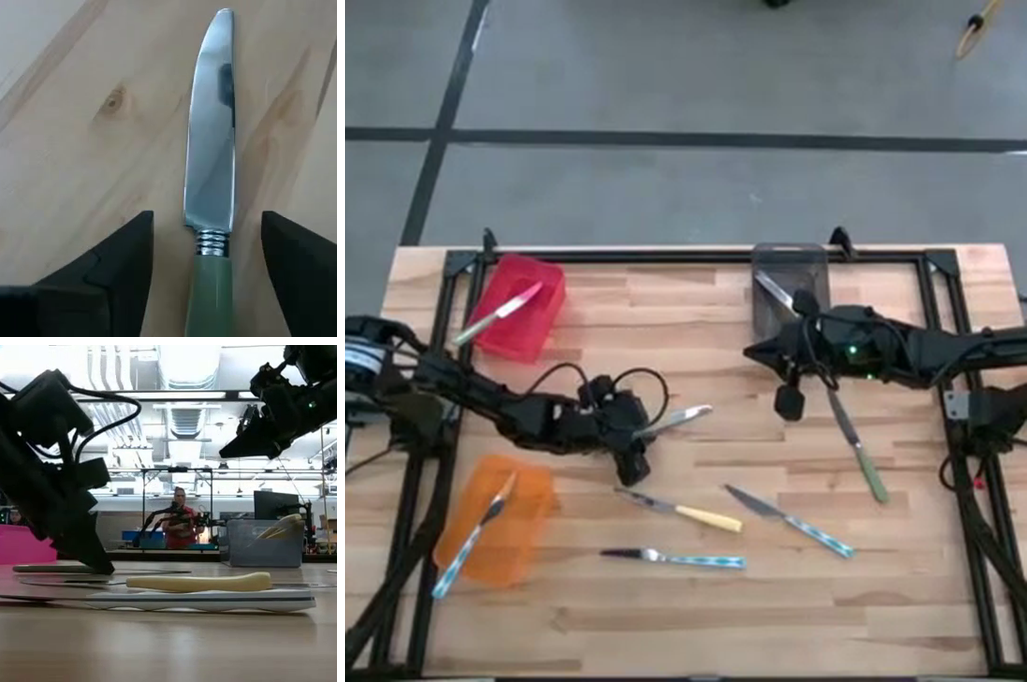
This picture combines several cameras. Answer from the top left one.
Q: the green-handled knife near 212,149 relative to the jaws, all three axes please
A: 0 cm right, 2 cm up, 2 cm forward
